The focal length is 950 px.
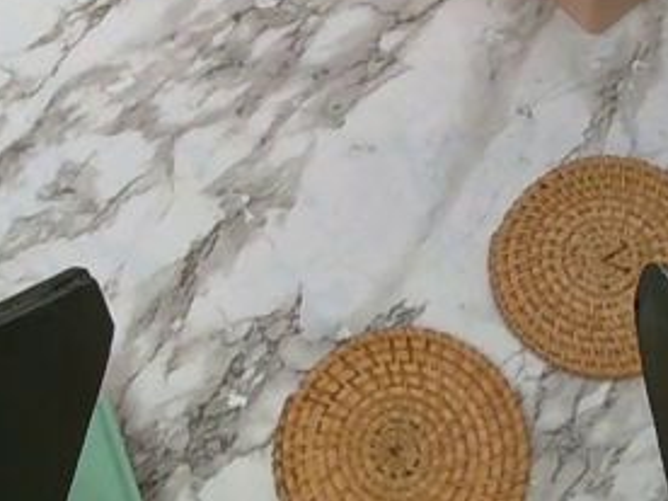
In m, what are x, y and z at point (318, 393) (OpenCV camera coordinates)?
(-0.006, 0.061, 0.416)

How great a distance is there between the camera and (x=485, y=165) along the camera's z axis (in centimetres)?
43.3

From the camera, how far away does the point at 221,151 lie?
0.471m

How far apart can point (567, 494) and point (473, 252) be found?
109mm

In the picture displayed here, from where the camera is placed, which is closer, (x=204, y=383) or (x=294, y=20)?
(x=204, y=383)

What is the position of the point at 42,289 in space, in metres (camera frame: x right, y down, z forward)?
(-0.040, 0.005, 0.136)

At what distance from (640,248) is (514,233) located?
0.054 meters

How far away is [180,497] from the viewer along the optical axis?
16.66 inches

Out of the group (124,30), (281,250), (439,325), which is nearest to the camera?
(439,325)

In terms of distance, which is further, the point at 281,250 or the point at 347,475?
the point at 281,250

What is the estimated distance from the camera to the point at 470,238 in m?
0.424

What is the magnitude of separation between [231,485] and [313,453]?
1.55 inches

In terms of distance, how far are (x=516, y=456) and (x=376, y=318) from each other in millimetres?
85

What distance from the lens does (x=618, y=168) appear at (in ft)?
1.347

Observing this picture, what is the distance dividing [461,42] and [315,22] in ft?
0.252

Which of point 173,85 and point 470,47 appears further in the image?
point 173,85

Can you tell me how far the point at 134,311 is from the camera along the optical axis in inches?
17.96

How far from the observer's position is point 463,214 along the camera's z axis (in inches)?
16.88

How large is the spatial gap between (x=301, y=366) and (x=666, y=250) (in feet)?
0.545

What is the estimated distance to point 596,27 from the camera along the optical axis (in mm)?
432

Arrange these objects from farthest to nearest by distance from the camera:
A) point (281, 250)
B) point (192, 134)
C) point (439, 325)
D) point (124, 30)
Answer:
point (124, 30)
point (192, 134)
point (281, 250)
point (439, 325)

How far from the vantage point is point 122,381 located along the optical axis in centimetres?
44.7

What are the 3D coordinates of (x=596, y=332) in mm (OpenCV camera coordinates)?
(110, 34, 392)
